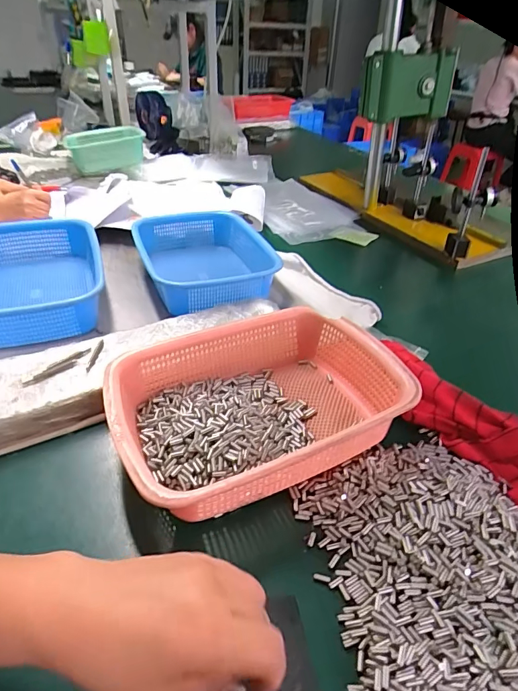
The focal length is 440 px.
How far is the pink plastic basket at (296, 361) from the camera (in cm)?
47.2
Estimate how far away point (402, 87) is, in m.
0.886
